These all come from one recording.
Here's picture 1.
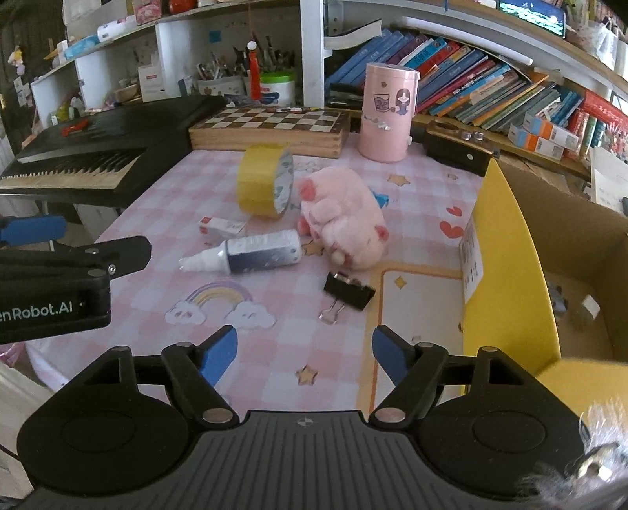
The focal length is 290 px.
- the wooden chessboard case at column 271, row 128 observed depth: 462 millimeters
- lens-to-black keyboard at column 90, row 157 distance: 531 millimeters
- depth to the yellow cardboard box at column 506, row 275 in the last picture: 169 millimeters
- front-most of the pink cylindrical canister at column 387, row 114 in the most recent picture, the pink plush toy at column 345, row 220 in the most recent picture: the pink plush toy
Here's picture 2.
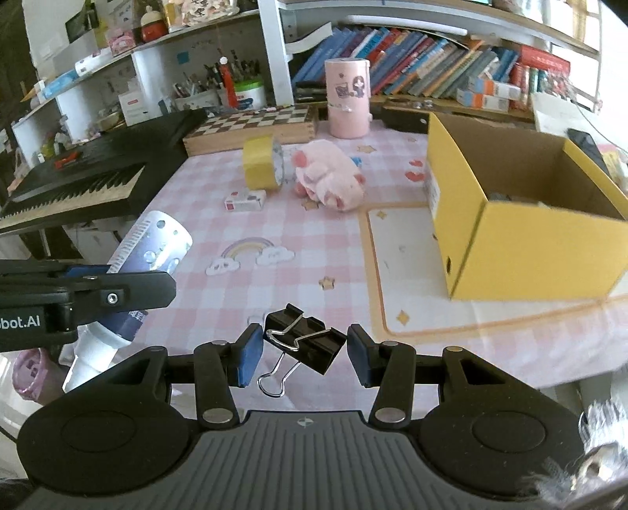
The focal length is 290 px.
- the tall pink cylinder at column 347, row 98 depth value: 494 millimeters
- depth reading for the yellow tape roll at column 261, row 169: 390 millimeters
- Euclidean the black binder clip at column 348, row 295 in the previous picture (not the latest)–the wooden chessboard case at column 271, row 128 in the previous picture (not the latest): 341 millimeters
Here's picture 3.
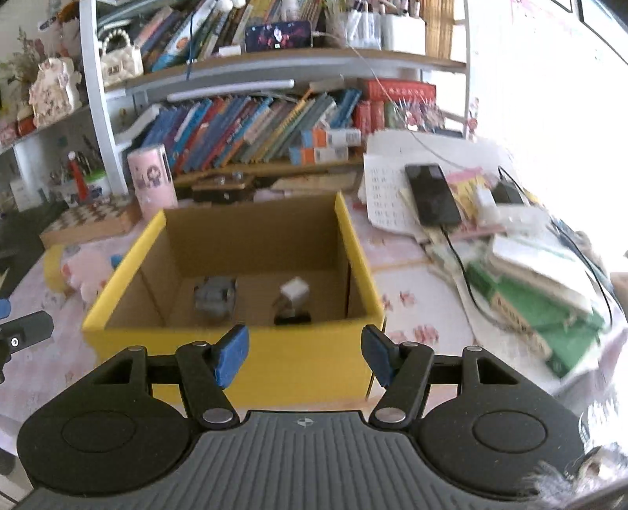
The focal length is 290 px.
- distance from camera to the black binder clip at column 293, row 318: 340 millimeters
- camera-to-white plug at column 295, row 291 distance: 350 millimeters
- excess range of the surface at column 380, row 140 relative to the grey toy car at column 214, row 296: 282 millimeters
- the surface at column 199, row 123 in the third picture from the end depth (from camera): 512 millimeters
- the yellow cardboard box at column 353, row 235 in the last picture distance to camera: 273 millimeters
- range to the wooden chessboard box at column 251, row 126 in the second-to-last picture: 554 millimeters
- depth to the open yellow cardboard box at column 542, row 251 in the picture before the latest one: 194 millimeters
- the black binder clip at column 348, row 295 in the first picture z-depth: 258 millimeters
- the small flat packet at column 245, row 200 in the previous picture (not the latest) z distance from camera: 402 millimeters
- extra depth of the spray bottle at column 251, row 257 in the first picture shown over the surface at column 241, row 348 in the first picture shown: 42 millimeters
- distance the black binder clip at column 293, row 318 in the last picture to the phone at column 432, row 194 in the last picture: 343 millimeters
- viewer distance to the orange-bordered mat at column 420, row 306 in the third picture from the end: 256 millimeters
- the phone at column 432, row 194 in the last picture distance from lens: 488 millimeters
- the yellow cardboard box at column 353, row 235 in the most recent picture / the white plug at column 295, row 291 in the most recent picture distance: 113 millimeters
